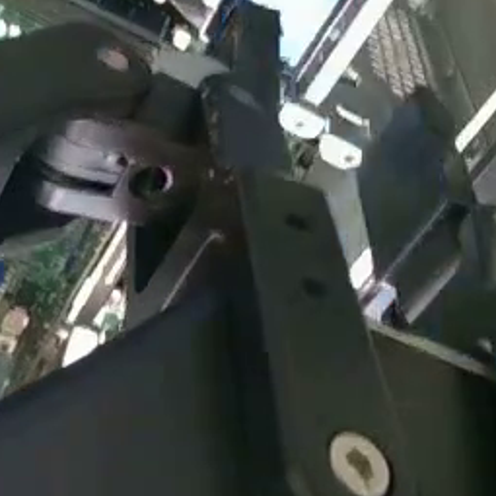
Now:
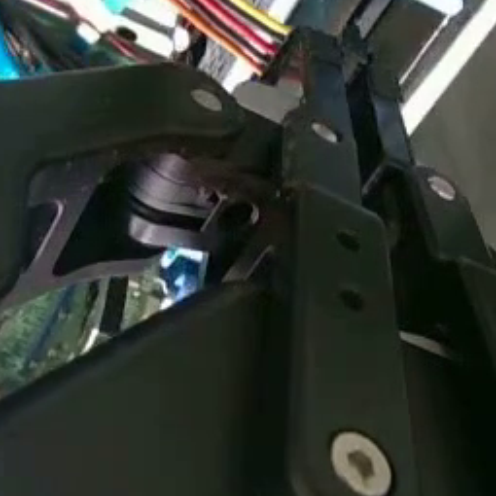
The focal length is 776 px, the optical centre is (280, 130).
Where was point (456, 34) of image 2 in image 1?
out of view
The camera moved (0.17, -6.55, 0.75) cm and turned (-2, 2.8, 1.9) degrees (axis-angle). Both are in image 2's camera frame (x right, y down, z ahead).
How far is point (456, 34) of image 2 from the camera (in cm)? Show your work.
Same point in image 1: out of view, so can't triangulate
Depth by eye ≈ 17.3 cm
